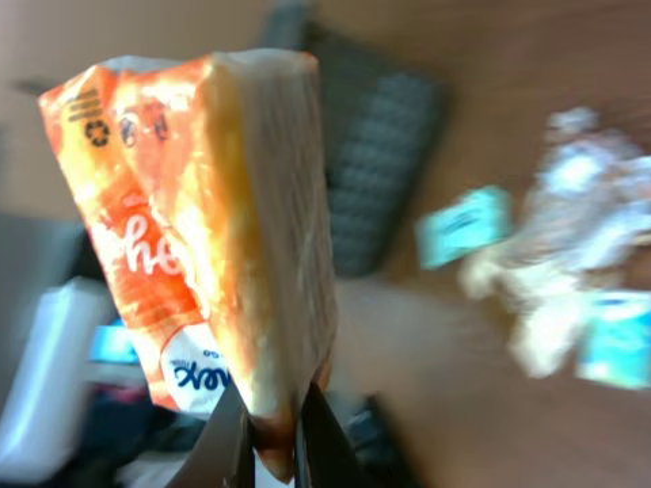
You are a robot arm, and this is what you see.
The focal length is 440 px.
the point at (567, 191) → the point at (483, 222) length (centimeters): 11.8
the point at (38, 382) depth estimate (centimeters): 39.0
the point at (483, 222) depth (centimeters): 53.9
